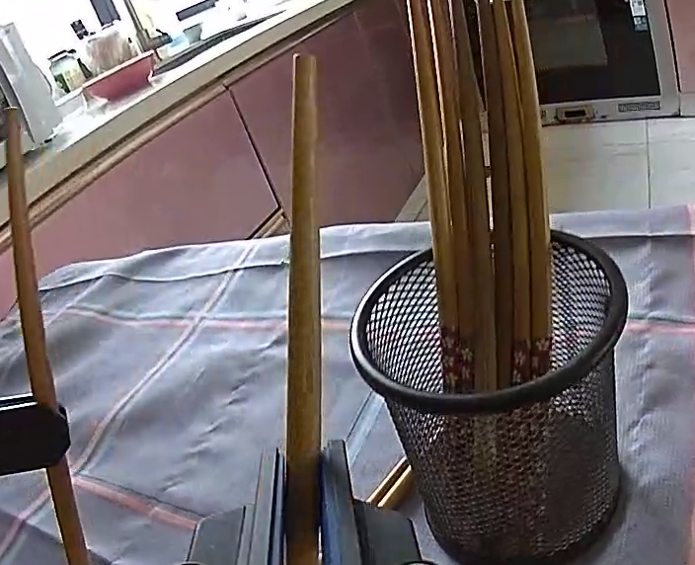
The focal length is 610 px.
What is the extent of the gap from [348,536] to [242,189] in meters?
1.218

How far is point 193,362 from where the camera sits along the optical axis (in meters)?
0.390

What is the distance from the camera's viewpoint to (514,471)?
174mm

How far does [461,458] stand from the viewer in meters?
0.176

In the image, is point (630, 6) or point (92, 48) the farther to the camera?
point (630, 6)

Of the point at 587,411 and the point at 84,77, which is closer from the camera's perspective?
the point at 587,411

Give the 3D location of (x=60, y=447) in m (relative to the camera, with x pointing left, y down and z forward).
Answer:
(0.079, 0.045, 0.150)

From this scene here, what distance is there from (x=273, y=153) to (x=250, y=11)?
3.015ft

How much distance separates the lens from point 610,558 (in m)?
0.192

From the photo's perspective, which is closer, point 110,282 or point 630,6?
point 110,282

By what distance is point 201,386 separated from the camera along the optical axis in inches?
14.37

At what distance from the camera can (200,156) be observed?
45.33 inches

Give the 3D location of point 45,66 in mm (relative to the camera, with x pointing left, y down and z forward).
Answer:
(825, -616, 1466)

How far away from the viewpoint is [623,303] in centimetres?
16.6

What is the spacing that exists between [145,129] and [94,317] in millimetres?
643

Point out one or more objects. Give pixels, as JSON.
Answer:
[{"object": "black mesh cup", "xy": [501, 414]}]

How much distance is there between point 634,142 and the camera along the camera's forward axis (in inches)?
81.32

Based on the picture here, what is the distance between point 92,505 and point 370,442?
16.2 centimetres
